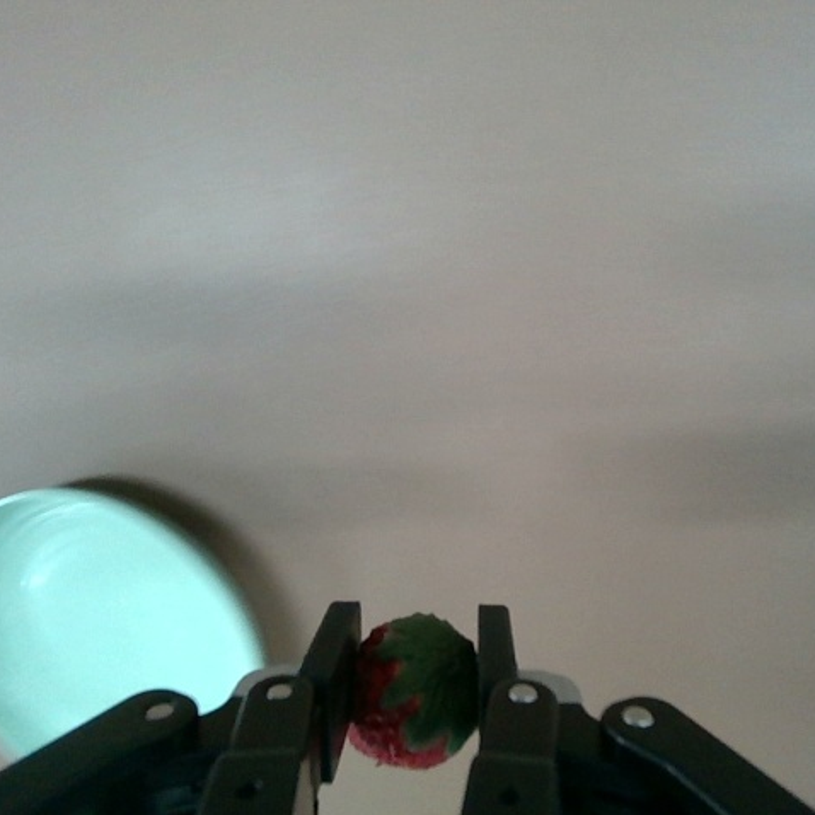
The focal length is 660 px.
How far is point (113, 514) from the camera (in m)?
0.35
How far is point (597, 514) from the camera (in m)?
0.30
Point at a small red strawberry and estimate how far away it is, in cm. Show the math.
Pixel: (413, 716)
Edges: (408, 766), (425, 615)
Size in pixels = sqrt((425 - 408)^2 + (766 - 615)^2) = 152 px
Physical size ≈ 3.1 cm
Depth = focal length * physical size / size in pixels = 660 * 3.1 / 152 = 13.5 cm
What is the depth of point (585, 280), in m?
0.28
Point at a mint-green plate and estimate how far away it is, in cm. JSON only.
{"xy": [75, 604], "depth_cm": 37.5}
